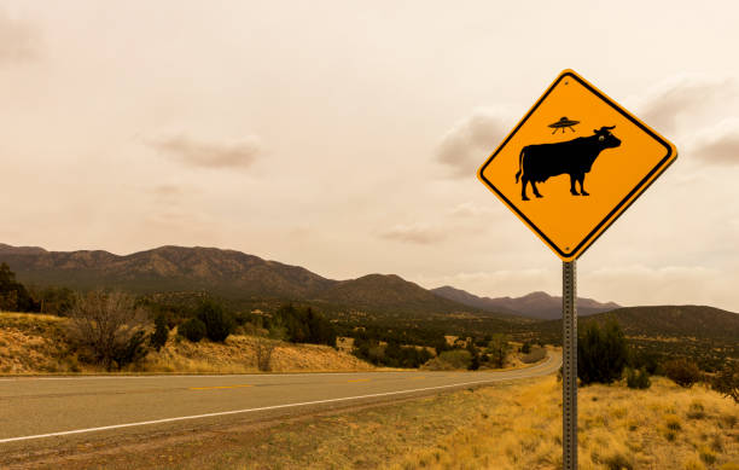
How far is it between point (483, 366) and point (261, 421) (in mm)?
44896

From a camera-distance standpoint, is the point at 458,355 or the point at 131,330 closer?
the point at 131,330

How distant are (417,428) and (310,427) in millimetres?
2322

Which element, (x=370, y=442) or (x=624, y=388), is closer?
(x=370, y=442)

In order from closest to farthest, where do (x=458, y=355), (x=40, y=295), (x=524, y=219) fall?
(x=524, y=219), (x=40, y=295), (x=458, y=355)

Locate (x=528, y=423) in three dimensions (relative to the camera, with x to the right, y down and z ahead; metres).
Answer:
(3.52, 4.18, 8.73)

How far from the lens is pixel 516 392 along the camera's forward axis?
52.4 ft

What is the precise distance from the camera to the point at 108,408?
744 centimetres

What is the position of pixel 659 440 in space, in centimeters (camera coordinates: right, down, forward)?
(492, 347, 667)

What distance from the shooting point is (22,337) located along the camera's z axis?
14883 millimetres

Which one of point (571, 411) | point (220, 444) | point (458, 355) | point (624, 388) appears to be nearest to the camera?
point (571, 411)

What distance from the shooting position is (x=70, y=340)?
627 inches

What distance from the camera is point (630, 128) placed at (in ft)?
8.70

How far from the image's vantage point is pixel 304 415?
859 centimetres

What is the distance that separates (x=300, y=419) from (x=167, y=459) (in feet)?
10.7

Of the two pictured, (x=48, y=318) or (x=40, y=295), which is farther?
(x=40, y=295)

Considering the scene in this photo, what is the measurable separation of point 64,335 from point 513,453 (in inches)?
700

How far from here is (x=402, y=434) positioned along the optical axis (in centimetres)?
776

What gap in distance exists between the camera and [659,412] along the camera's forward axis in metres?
8.34

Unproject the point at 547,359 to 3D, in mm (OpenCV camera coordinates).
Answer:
(27721, 19358, 61312)

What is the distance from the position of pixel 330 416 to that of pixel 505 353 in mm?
47503

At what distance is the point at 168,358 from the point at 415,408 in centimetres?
1282

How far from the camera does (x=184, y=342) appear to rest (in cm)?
2075
